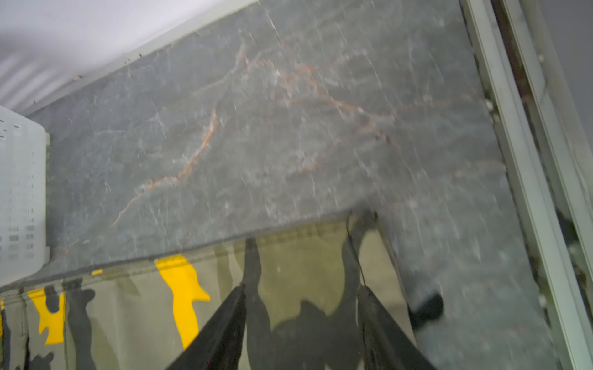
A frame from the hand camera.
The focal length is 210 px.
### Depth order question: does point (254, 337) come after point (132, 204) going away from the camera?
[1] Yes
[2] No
[2]

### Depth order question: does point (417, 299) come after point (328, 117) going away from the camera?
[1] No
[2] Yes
[1]

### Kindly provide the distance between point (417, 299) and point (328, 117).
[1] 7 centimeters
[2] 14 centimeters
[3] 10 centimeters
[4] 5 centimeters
[2]

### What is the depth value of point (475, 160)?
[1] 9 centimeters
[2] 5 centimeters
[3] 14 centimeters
[3]

